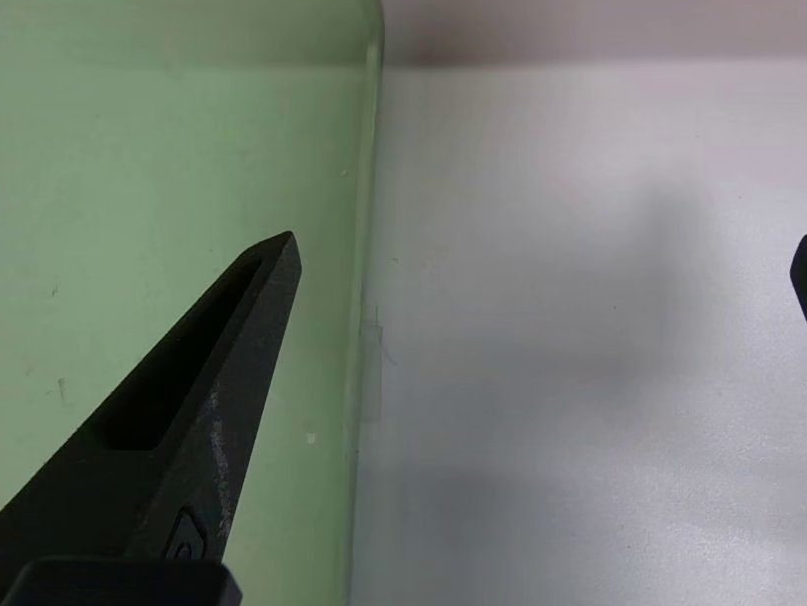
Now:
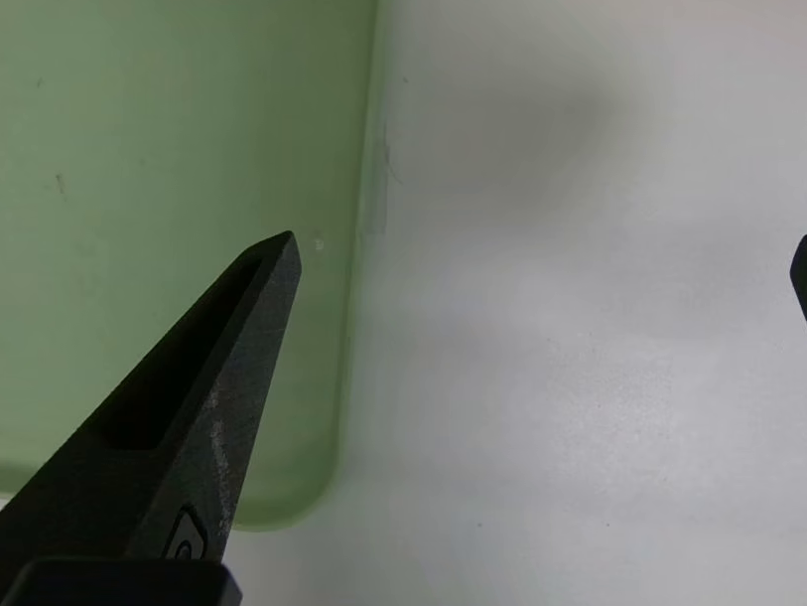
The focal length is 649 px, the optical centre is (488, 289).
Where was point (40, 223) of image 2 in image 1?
[38, 430]
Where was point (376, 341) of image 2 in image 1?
[373, 541]
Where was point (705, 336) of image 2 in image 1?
[761, 514]
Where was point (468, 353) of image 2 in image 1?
[477, 551]
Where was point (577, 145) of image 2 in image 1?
[577, 304]
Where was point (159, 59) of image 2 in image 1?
[159, 259]
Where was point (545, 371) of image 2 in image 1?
[570, 569]
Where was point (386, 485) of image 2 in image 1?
out of view
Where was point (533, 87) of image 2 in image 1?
[524, 249]
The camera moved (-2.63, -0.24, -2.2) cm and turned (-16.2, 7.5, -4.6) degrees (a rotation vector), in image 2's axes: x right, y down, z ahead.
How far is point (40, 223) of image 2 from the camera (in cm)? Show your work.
Match in image 1: (38, 430)
Lens distortion: small
Without the rotation = (38, 430) rotated by (16.2, -7.5, 4.6) degrees = (-97, 206)
Disparity in x = -97 - 40 = -137 px
Pixels from centre = -97 - 488 = -585 px
Depth = (focal length * move right - pixels from centre * move ahead) / disparity = (649 * (-2.63) - (-585) * (-2.2)) / (-137) = (-1706.87 - 1287) / (-137) = -2993.87 / (-137) = 21.9 cm
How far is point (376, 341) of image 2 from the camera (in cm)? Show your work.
Match in image 1: (373, 541)
Lens distortion: small
Without the rotation = (373, 541) rotated by (16.2, -7.5, 4.6) degrees = (280, 338)
Disparity in x = 280 - 376 = -96 px
Pixels from centre = 280 - 488 = -208 px
Depth = (focal length * move right - pixels from centre * move ahead) / disparity = (649 * (-2.63) - (-208) * (-2.2)) / (-96) = (-1706.87 - 457.6) / (-96) = -2164.47 / (-96) = 22.5 cm
